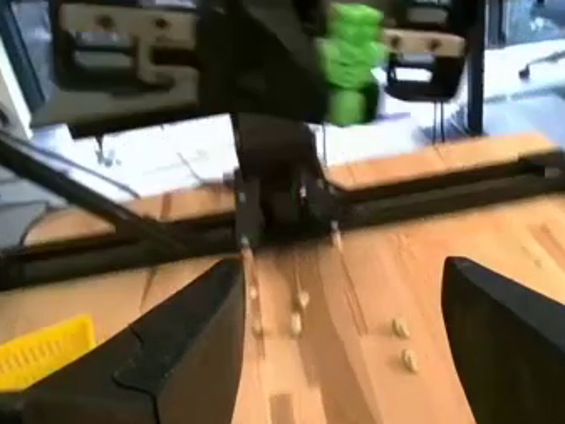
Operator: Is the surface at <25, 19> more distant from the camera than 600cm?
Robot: No.
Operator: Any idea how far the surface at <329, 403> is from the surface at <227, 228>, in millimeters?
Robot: It's about 282mm.
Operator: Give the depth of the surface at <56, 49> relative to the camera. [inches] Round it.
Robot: I'd say 8in.
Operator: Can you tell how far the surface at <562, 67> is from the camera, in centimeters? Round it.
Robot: Depth: 334cm.
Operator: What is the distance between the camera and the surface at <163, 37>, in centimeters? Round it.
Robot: I'd say 22cm.
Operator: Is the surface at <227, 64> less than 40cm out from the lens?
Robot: Yes.
